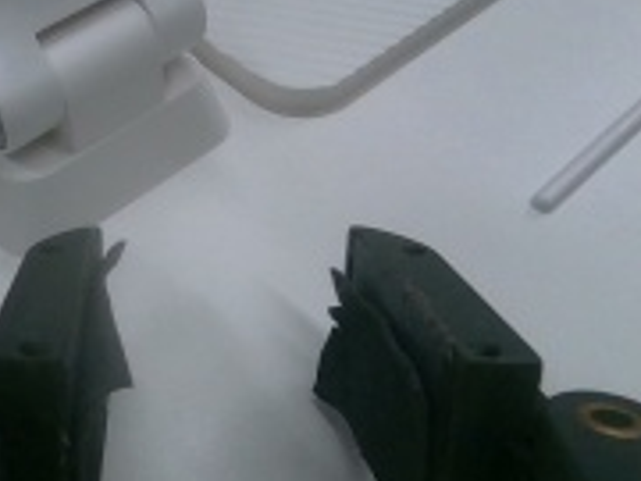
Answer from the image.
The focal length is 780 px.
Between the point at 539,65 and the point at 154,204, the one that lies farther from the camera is the point at 539,65.
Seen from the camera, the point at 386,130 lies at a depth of 144 millimetres.
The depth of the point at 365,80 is 150 millimetres.
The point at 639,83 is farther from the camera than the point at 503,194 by 23 millimetres.
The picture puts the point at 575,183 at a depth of 143 millimetres.
